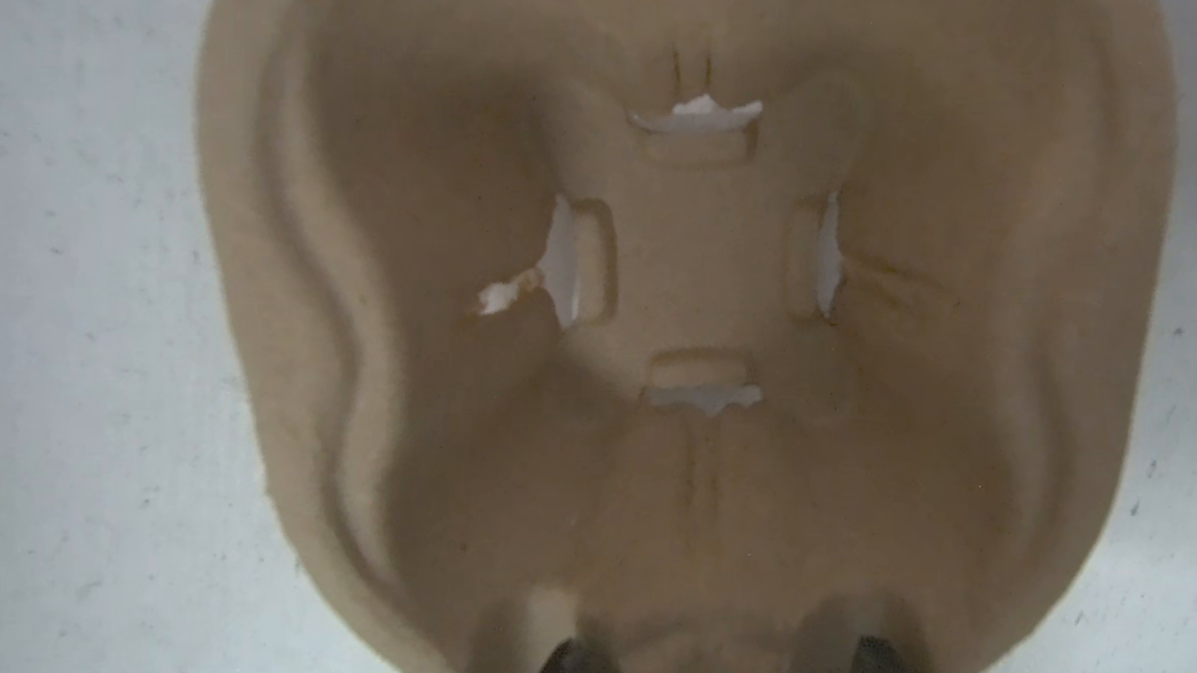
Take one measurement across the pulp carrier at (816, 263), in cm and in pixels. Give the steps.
True size ≈ 10.3 cm
Endpoints: (237, 350), (1168, 211)
Size in the image = √((1168 − 237)² + (350 − 211)²) = 941 px
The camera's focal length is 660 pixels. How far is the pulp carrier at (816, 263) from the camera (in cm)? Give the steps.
Distance from the camera = focal length × true size ÷ size in the image = 660 × 10.3 ÷ 941 = 7.2 cm
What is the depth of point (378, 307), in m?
0.07
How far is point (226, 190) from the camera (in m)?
0.07
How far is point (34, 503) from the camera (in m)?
0.13
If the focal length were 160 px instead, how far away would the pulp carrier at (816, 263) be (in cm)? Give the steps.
Distance from the camera = focal length × true size ÷ size in the image = 160 × 10.3 ÷ 941 = 1.8 cm
